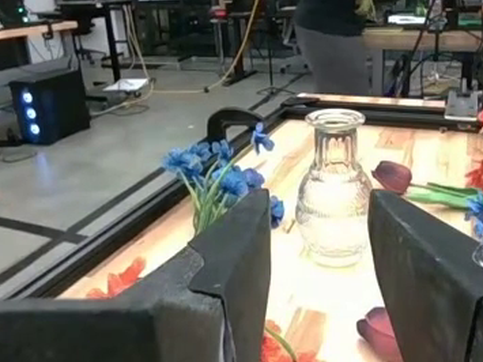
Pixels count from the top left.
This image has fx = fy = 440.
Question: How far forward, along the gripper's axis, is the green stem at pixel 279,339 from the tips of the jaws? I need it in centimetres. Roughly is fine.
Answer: The green stem at pixel 279,339 is 15 centimetres ahead.

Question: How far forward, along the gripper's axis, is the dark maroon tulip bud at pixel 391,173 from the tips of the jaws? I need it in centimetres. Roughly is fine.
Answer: The dark maroon tulip bud at pixel 391,173 is 38 centimetres ahead.

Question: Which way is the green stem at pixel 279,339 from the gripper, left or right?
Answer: Left, judging by the image.

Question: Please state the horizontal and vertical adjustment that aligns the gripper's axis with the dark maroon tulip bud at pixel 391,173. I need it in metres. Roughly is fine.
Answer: The alignment correction needed for the dark maroon tulip bud at pixel 391,173 in the end effector's frame is 0.12 metres to the right and 0.17 metres down.

